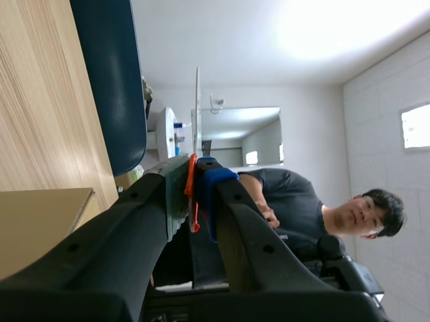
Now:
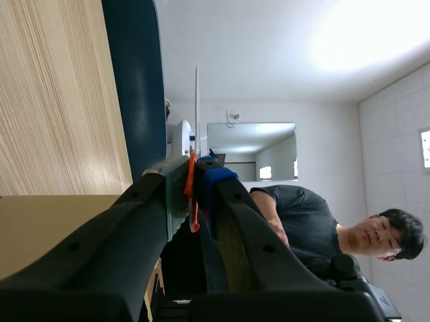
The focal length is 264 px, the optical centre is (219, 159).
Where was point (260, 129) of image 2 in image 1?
[245, 114]
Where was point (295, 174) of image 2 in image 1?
[281, 158]
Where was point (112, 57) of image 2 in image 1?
[81, 38]
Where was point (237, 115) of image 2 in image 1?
[221, 101]
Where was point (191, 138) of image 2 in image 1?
[176, 125]
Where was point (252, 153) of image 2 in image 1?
[238, 138]
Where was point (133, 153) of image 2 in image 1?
[110, 142]
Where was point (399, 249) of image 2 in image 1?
[382, 227]
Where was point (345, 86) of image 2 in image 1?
[328, 68]
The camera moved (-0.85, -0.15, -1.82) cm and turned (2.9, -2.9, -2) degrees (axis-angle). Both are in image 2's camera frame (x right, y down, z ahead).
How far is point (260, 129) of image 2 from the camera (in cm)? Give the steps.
Same point in image 1: (245, 114)
Lens distortion: small
Corrected for the turn = (245, 114) rotated by (-2.9, 2.9, 2) degrees = (260, 129)
Disparity in x = 260 - 260 = 0 px, too small to triangulate
Estimated depth ≈ 281.1 cm
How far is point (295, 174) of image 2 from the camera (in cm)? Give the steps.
Same point in image 1: (281, 158)
Lens distortion: small
Corrected for the turn = (281, 158) rotated by (-2.9, 2.9, 2) degrees = (295, 174)
Disparity in x = 295 - 295 = 0 px, too small to triangulate
Estimated depth ≈ 269.5 cm
